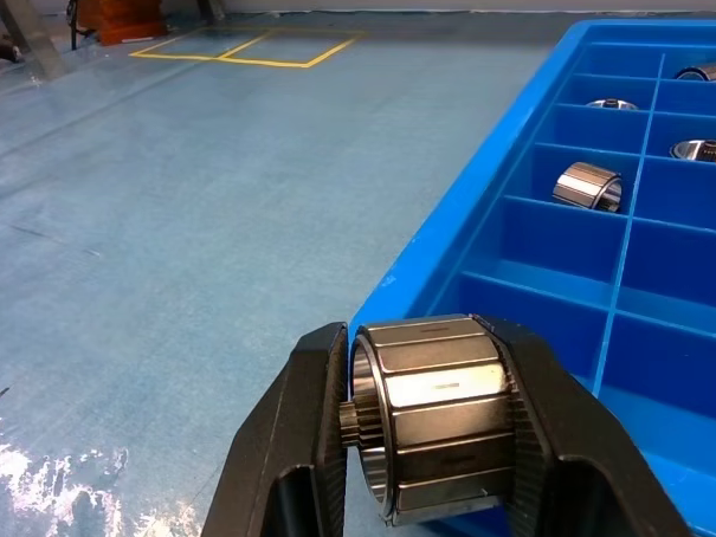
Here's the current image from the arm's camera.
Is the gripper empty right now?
No, it is holding a metal cylindrical part.
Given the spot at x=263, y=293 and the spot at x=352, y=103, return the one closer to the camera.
spot at x=263, y=293
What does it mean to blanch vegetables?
Boil briefly, then cool in ice water
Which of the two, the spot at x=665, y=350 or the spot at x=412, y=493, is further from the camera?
spot at x=665, y=350
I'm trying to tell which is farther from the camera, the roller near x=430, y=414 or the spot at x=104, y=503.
spot at x=104, y=503
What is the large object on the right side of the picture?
A blue tray with compartments
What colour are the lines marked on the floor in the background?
The lines on the floor are yellow.
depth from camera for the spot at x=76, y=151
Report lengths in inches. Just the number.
16.2
